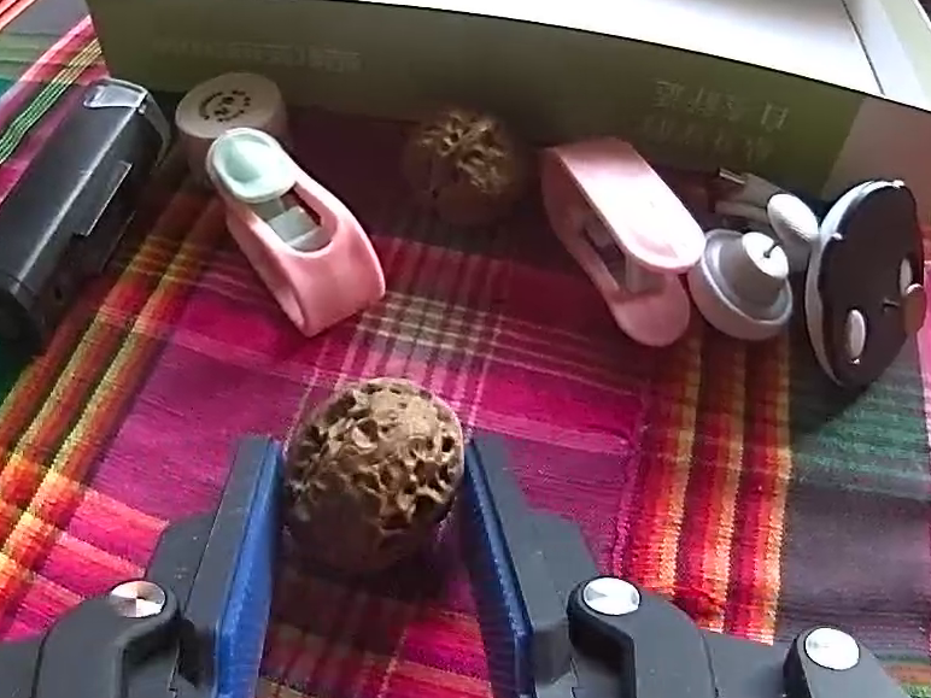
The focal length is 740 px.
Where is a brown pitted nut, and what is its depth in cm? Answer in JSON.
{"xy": [378, 461], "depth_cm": 10.8}
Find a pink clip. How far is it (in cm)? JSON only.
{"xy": [619, 216], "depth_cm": 13.7}
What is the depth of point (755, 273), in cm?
13.2
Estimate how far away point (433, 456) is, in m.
0.110
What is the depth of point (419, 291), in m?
0.158
